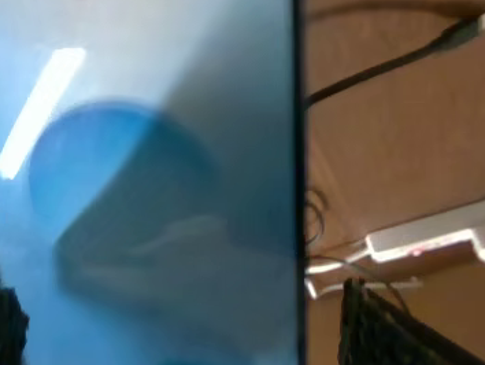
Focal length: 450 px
Input: The charger at <456, 36>, relative to the gripper: left side or right side? Tell me briefly.
Output: I'm going with right.
Input: How far forward is the charger at <456, 36>, measured from the fingertips along where the gripper points? Tell me briefly.
Output: Roughly 0.149 m ahead of the tips.
Input: Using the camera on the wrist, should the hand be nudged up or down to point right at the charger at <456, 36>? Tell me briefly.
Output: Shift up.
